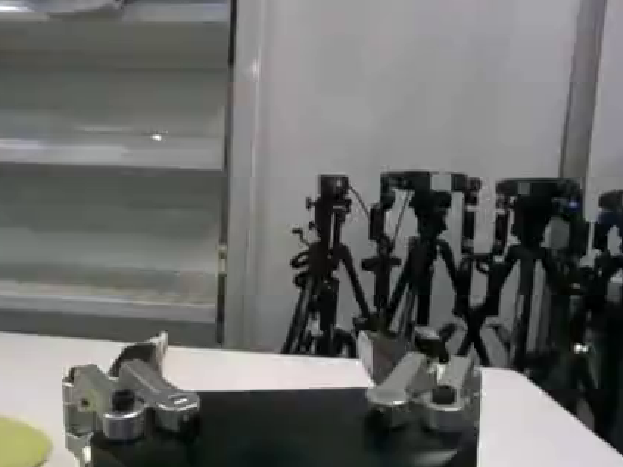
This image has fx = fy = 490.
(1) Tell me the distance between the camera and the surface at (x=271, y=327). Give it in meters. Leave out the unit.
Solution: 1.67
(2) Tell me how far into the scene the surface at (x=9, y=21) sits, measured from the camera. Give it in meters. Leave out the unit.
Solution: 1.11
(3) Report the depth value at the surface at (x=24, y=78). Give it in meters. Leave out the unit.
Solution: 1.48
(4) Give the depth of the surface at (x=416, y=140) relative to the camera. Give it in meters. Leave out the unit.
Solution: 1.73
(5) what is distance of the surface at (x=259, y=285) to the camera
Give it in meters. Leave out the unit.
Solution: 1.66
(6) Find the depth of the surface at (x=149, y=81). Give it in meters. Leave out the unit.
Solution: 1.51
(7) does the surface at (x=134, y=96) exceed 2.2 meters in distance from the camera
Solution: No.
